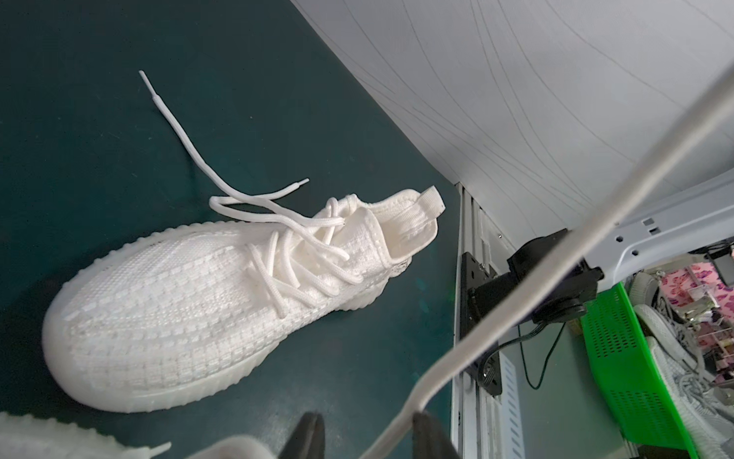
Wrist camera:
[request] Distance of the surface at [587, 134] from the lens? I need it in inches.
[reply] Relative to the camera, the surface at [587, 134] sits at a depth of 23.8in.
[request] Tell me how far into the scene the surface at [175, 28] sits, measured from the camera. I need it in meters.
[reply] Looking through the camera, the surface at [175, 28] is about 0.319m away.
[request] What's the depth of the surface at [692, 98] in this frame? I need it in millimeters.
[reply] The surface at [692, 98] appears at a camera distance of 541mm.
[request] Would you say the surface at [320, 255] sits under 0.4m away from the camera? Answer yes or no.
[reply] yes
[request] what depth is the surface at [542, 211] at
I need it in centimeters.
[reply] The surface at [542, 211] lies at roughly 70.3cm from the camera.
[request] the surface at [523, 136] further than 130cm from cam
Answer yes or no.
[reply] no
